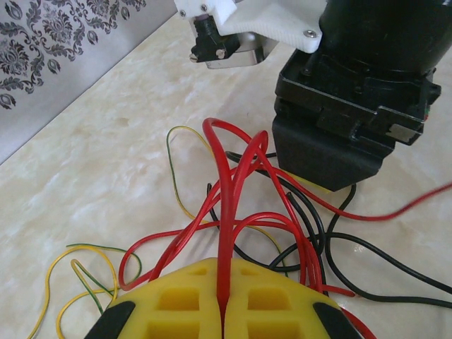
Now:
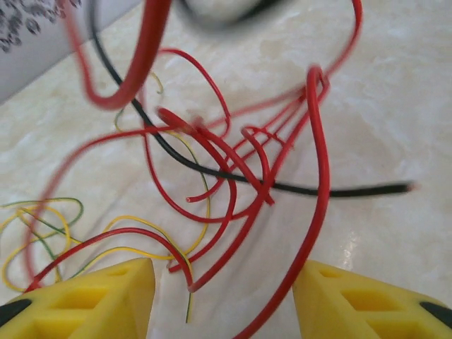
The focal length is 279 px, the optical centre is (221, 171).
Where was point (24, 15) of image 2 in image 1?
[46, 58]
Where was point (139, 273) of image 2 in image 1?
on the gripper
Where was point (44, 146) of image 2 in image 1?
[73, 188]
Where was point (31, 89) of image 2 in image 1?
[53, 127]
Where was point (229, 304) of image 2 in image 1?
out of view
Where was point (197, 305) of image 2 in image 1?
out of view
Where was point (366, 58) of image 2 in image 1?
hidden
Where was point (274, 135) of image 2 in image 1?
hidden
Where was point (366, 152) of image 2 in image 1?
[397, 185]
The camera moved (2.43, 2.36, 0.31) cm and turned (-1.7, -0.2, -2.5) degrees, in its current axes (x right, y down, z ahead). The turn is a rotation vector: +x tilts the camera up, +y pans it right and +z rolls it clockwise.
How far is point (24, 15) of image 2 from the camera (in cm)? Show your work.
Match in image 1: (46, 58)
Lens distortion: small
With the camera's turn undone = (46, 58) rotated by (1.7, 0.2, 2.5) degrees = (50, 41)
Shift in x = 50 - 24 = 26 px
Pixels from centre = 50 - 221 = -171 px
Depth = (focal length * move right - pixels from centre * move ahead) / shift = (279 * 2.43 - (-171) * 0.31) / 26 = (677.97 - (-53.01)) / 26 = 730.98 / 26 = 28.1 cm
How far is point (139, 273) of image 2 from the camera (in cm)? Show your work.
Match in image 1: it moves with the camera, so can't triangulate
Estimated depth ≈ 8.0 cm
